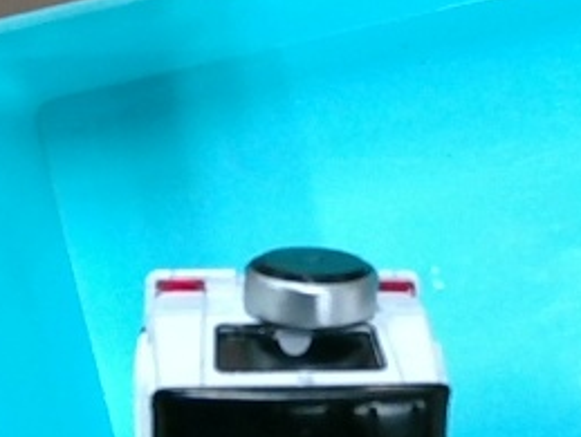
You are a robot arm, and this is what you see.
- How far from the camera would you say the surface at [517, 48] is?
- 33.1cm
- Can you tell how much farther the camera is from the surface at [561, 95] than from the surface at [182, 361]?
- 19.5cm
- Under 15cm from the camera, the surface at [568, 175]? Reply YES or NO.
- NO
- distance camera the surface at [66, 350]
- 31.9cm
